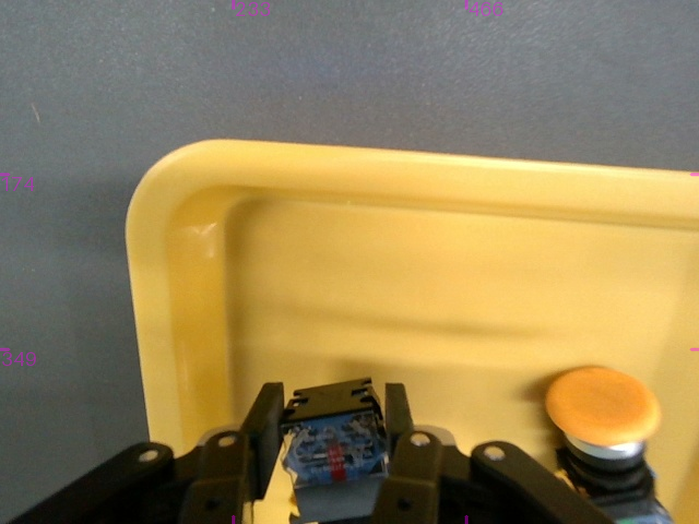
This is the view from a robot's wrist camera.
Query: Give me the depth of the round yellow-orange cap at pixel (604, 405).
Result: ~16.2 cm.
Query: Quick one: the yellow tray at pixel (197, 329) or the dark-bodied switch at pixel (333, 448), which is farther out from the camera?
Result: The yellow tray.
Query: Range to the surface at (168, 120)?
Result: ~16.2 cm.
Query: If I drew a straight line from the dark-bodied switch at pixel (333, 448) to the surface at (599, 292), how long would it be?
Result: ~12.2 cm.
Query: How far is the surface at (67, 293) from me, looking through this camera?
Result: ~18.9 cm.
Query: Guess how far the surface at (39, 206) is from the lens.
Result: ~17.7 cm.
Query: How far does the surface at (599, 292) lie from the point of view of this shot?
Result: ~17.2 cm.
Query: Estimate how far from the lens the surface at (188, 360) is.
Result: ~16.5 cm.
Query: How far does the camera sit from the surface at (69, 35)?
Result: ~15.5 cm.
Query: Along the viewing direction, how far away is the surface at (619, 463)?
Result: ~16.0 cm.
